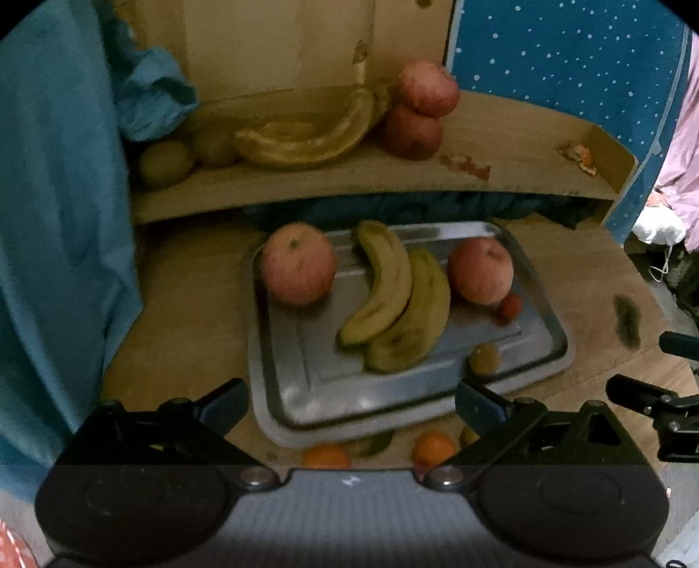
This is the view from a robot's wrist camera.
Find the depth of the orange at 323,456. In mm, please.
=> 197 mm
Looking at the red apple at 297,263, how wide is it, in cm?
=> 6.2 cm
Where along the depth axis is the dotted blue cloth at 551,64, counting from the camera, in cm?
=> 29.6 cm
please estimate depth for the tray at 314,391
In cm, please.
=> 25.1 cm
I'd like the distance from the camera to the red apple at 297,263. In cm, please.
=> 25.2 cm
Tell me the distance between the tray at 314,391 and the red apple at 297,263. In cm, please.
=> 10.2 cm
